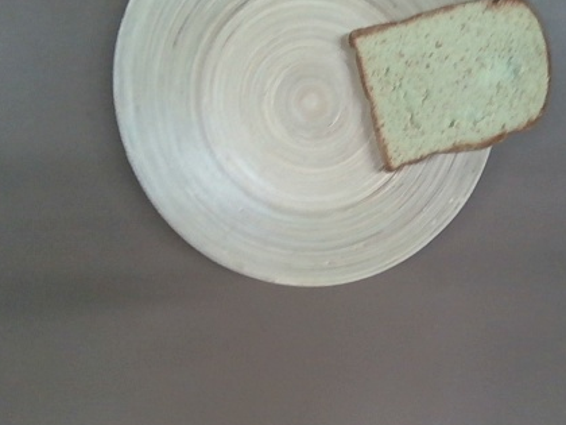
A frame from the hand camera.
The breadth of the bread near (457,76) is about 14.1 centimetres.
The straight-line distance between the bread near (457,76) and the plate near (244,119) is 17.6 centimetres.
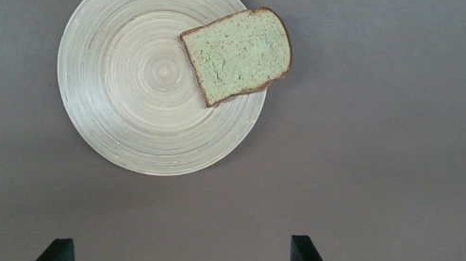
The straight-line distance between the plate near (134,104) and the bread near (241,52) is 18.0 centimetres.
